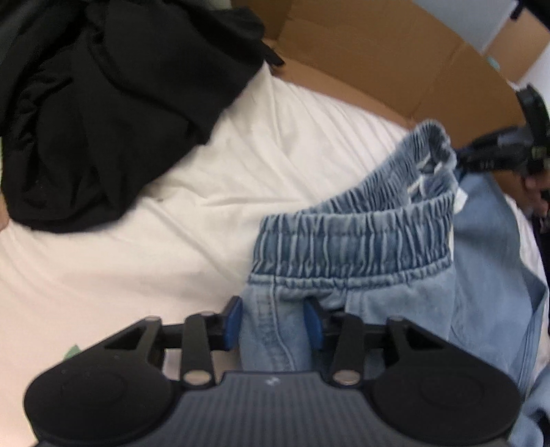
What's the depth of the surface at (355, 96) in this frame? -> roughly 389 millimetres
The surface at (156, 40) is how far from the camera? -> roughly 137 millimetres
Q: distance between the surface at (355, 96) and the surface at (156, 40)? -> roughly 362 millimetres
Which is nearer to the camera, would you say: the surface at (433, 99) or the surface at (170, 341)? -> the surface at (170, 341)
Tell me the distance from the viewpoint to the surface at (355, 146). -> roughly 260 millimetres
The surface at (303, 144) or the surface at (122, 55): which one is nearer the camera? -> the surface at (122, 55)
Can you measure the surface at (303, 144) to the surface at (355, 146)? -> roughly 68 millimetres
